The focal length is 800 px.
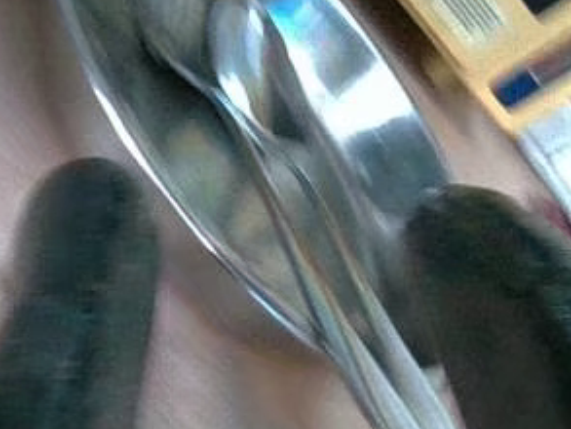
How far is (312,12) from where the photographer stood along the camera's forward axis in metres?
0.260

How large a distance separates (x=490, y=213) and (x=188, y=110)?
122 millimetres

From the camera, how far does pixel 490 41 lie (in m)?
0.371

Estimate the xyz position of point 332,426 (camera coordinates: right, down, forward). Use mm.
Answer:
(11, 52, 194)

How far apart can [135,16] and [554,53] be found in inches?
9.25

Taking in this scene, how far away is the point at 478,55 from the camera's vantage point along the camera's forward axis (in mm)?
375

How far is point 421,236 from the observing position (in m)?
0.101

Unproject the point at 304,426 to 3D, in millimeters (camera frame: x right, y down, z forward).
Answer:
(4, 50, 186)

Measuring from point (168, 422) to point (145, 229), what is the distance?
66 millimetres

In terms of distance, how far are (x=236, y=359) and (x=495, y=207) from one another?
9.3 cm

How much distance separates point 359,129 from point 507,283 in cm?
17.5

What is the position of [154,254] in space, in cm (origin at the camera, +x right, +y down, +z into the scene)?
(-1.7, 0.5, 9.9)

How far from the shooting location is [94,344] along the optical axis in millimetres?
69

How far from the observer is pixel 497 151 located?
1.525 ft

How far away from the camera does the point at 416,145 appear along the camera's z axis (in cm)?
26.8

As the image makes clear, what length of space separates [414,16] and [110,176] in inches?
11.66

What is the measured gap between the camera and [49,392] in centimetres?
6.4

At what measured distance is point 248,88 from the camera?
22.4cm
